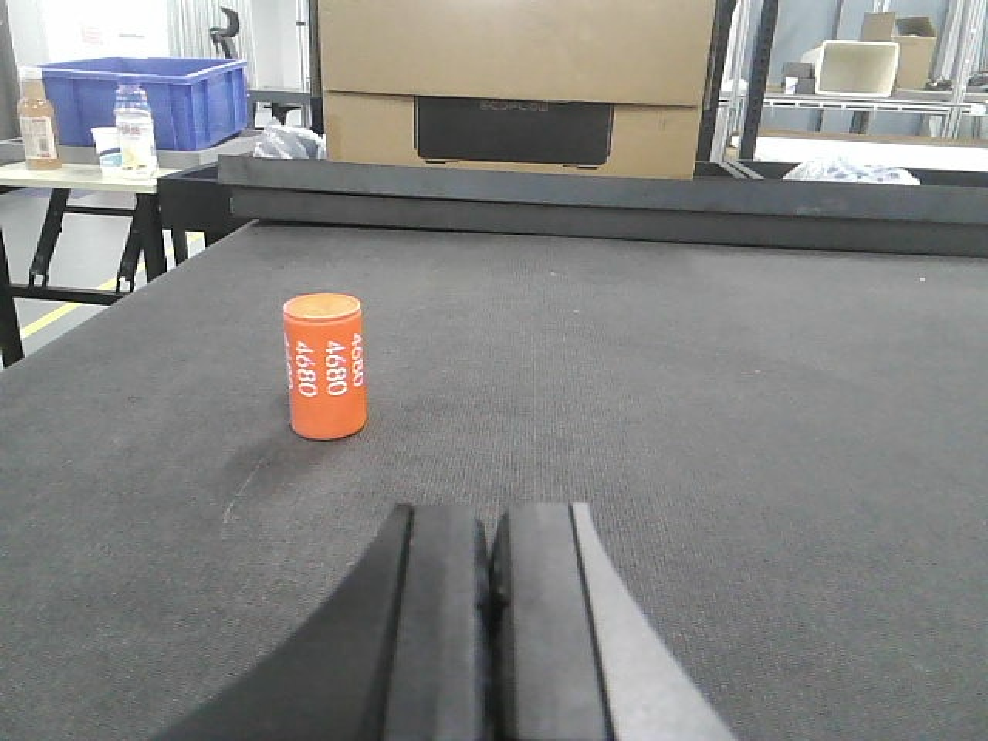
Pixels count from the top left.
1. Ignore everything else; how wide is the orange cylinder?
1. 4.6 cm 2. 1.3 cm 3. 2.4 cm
1
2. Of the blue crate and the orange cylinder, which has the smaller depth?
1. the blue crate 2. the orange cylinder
2
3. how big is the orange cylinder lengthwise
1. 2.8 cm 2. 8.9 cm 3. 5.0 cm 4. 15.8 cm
2
